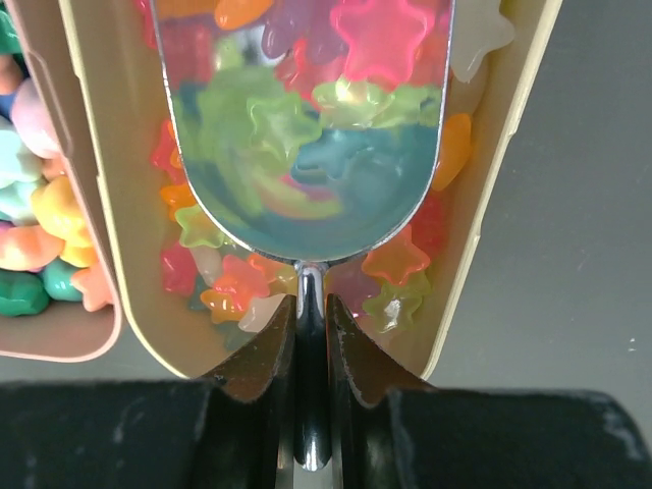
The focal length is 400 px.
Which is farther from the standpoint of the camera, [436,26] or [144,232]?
[144,232]

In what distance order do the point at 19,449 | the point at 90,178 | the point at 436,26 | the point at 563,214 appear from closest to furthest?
the point at 19,449 < the point at 436,26 < the point at 90,178 < the point at 563,214

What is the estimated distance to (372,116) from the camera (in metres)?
0.100

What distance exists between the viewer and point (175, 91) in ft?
0.311

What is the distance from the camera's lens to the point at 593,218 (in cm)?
13.5

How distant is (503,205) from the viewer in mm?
138

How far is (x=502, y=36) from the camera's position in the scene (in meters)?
0.094

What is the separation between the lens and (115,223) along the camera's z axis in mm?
118

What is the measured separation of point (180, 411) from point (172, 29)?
0.089 meters

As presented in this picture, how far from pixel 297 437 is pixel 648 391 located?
6.41 inches

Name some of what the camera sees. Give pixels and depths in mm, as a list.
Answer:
- cream tray (98, 203): 115 mm
- scoop (305, 123): 102 mm

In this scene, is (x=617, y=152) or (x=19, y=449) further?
(x=617, y=152)

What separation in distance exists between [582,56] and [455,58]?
43mm

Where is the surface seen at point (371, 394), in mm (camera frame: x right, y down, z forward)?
(8, 25, 68)

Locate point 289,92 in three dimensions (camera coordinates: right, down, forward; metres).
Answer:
(-0.009, -0.039, 0.099)

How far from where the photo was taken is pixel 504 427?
0.105ft

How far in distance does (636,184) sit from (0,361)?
12.65 inches

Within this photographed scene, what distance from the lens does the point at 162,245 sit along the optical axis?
0.141 meters
